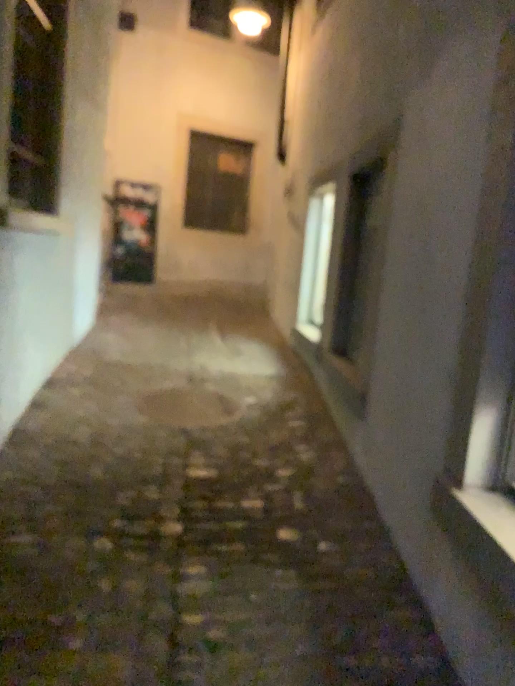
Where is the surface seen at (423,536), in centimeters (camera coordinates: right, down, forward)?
(56, 67, 195)

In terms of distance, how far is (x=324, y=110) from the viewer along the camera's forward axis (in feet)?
15.4

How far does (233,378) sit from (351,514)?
81.1 inches

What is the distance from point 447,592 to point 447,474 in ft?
1.12

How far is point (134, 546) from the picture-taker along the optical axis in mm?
2141

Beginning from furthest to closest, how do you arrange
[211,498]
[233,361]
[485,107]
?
[233,361]
[211,498]
[485,107]

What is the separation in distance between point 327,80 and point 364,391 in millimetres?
2822

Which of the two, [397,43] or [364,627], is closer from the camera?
[364,627]

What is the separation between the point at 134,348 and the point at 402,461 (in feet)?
10.3

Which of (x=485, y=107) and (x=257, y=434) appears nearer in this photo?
(x=485, y=107)

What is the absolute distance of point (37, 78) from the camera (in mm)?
3461

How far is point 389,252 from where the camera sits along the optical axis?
2699 mm

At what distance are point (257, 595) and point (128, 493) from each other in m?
0.85

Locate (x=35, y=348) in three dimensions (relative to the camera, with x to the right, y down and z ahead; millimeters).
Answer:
(-1287, 75, 3402)

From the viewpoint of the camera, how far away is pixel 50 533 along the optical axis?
2.15 meters

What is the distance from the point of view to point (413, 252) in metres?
2.33

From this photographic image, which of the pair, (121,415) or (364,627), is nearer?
(364,627)

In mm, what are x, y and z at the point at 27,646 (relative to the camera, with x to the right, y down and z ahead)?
(-637, 861, 1624)

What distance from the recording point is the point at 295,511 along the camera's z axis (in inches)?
98.4

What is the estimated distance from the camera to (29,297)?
326 cm

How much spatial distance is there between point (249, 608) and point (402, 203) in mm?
1717

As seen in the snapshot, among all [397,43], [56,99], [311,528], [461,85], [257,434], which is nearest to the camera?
[461,85]

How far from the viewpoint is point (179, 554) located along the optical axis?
2129 mm
